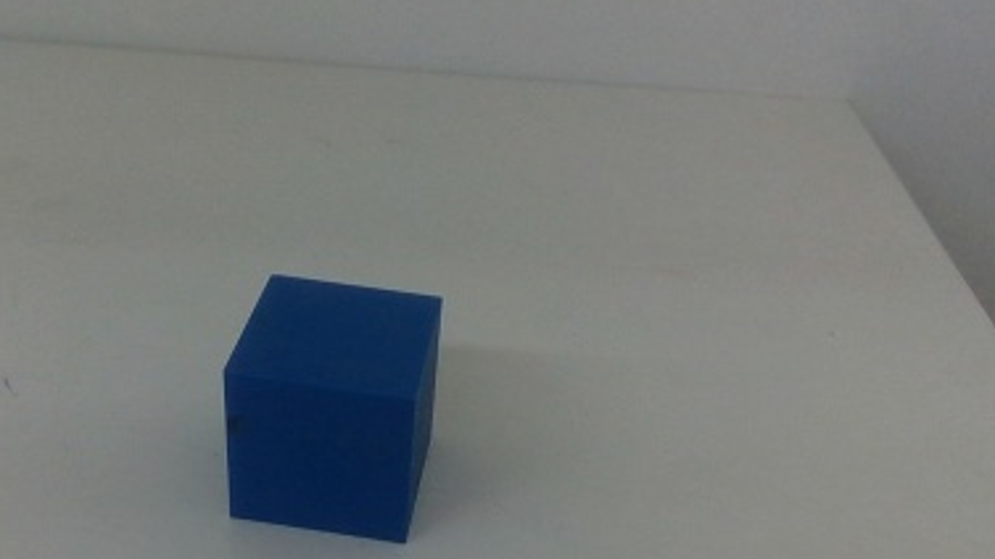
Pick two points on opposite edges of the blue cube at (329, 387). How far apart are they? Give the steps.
Physical size: about 6.8 cm
Opposite edges: (311, 528), (343, 285)
Size in the image = sqrt((343 - 311)^2 + (528 - 285)^2) = 245 px
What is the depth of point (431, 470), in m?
0.351
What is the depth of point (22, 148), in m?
0.519
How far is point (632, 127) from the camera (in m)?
0.573
